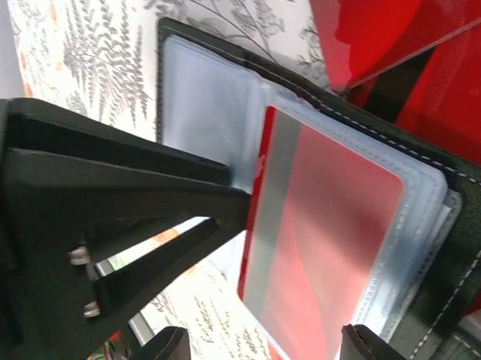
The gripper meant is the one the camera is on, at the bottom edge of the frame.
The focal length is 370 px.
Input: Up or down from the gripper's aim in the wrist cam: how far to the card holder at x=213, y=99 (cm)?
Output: 4.9 centimetres up
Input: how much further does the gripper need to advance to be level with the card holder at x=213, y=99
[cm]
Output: 7.8 centimetres
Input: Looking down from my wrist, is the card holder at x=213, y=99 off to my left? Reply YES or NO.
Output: YES
